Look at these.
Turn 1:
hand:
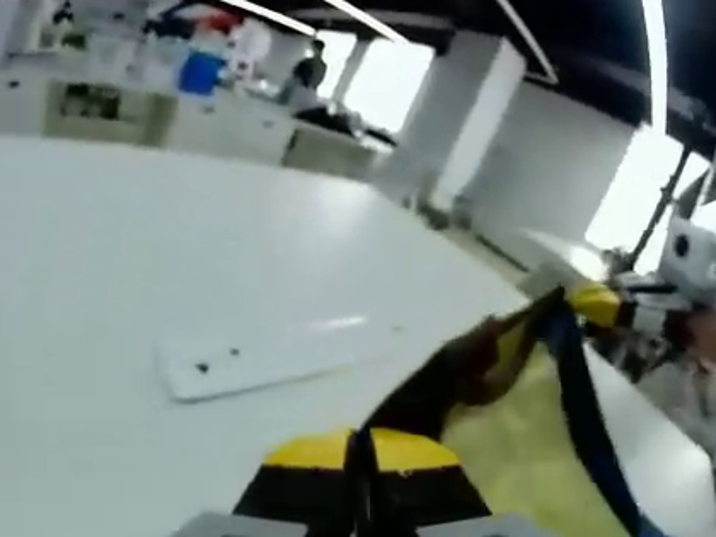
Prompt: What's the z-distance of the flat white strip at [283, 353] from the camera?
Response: Looks like 29.2 centimetres.

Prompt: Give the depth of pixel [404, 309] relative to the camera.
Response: Maybe 45.5 centimetres.

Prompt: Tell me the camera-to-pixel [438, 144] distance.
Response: Roughly 402.0 centimetres.

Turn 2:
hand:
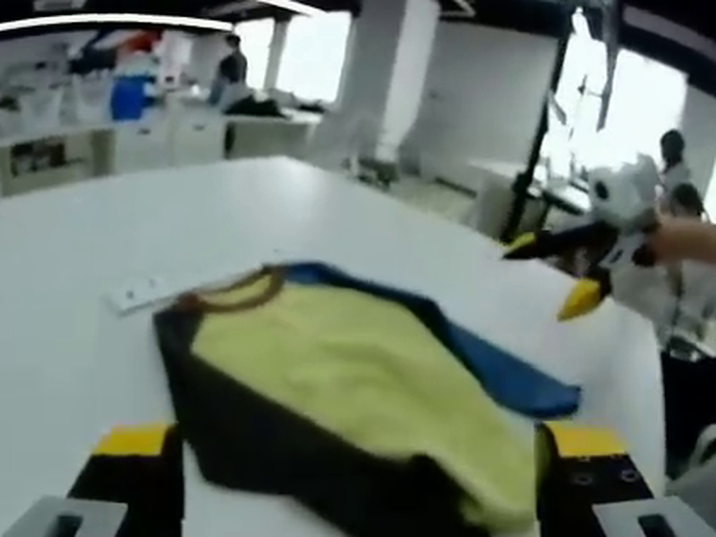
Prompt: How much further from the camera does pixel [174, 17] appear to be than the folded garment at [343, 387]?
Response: Something like 434.8 centimetres.

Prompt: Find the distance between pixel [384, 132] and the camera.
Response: Its depth is about 410.0 centimetres.

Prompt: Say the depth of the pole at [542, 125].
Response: 85.0 centimetres or so.

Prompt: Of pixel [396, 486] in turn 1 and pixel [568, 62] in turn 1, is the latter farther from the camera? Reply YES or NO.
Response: YES

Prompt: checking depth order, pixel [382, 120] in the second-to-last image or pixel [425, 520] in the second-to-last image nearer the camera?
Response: Closer: pixel [425, 520] in the second-to-last image

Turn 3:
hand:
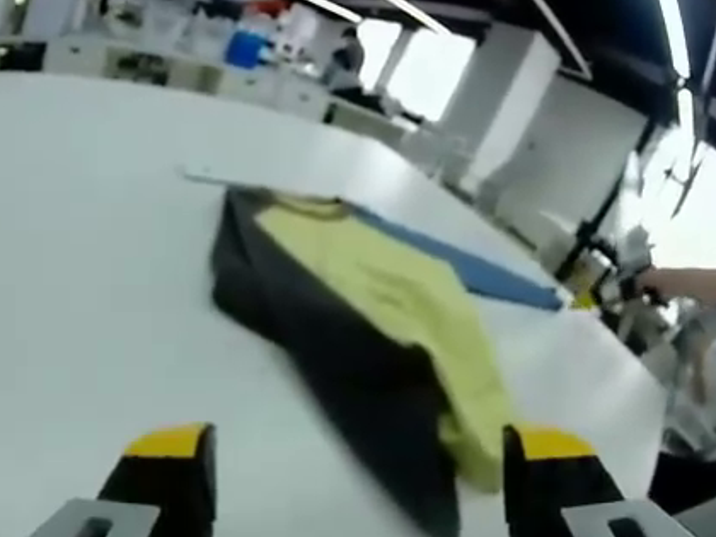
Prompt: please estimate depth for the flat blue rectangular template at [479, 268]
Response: The camera is 55.7 centimetres from the flat blue rectangular template at [479, 268].

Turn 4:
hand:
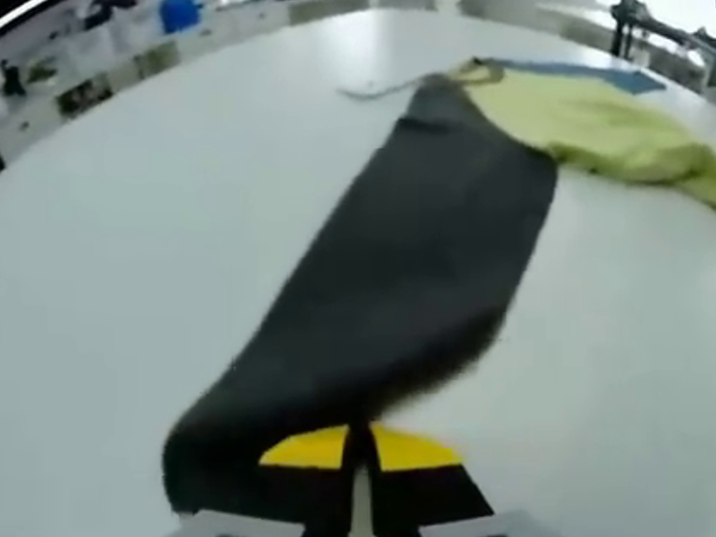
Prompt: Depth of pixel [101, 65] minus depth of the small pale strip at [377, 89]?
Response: The gap is 101.4 centimetres.

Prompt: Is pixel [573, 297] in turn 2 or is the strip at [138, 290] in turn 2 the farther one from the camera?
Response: That's the strip at [138, 290] in turn 2.

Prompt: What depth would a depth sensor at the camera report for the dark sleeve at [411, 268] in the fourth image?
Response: 18.8 centimetres from the camera.

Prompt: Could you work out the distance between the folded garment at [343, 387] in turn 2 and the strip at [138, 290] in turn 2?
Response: It's about 27.5 centimetres.

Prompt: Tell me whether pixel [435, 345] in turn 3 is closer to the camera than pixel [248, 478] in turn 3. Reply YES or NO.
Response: NO

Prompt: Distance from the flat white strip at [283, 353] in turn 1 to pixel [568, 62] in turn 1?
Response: Around 479.1 centimetres.

